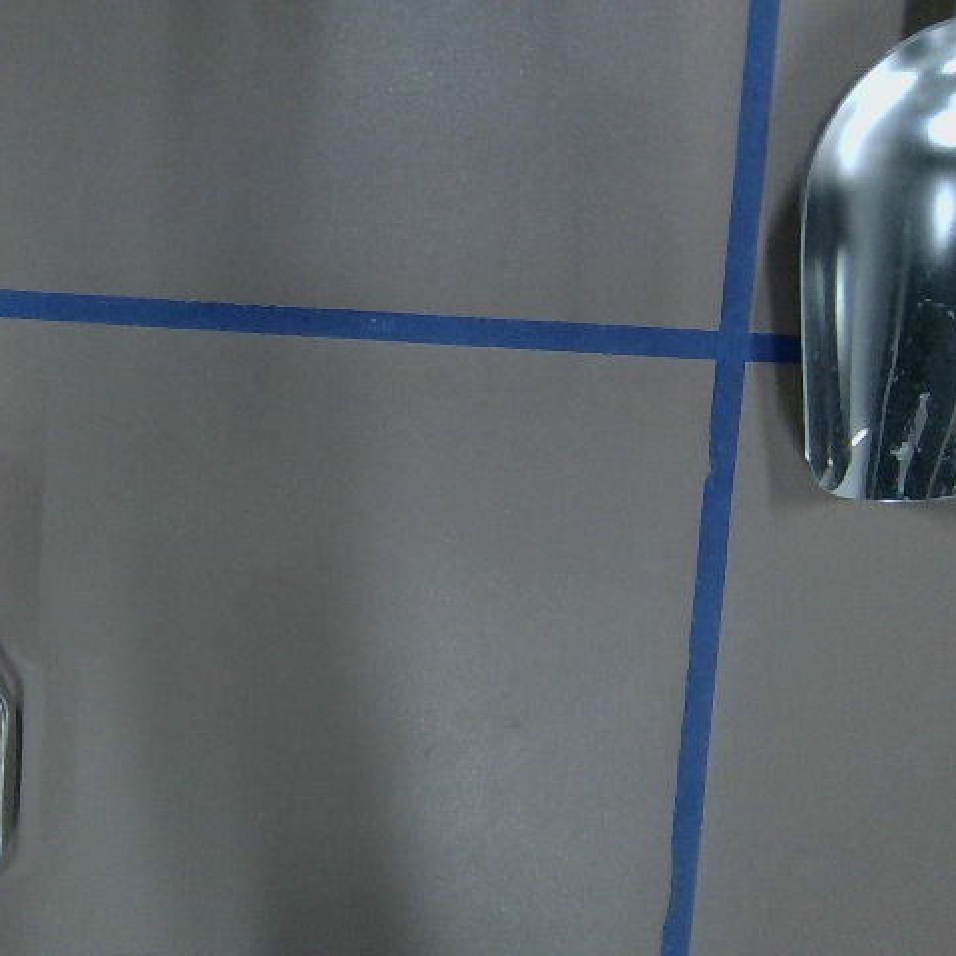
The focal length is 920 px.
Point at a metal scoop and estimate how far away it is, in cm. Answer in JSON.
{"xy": [901, 259], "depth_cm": 29.3}
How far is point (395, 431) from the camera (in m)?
0.326
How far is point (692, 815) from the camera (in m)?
0.329
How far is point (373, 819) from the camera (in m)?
0.336
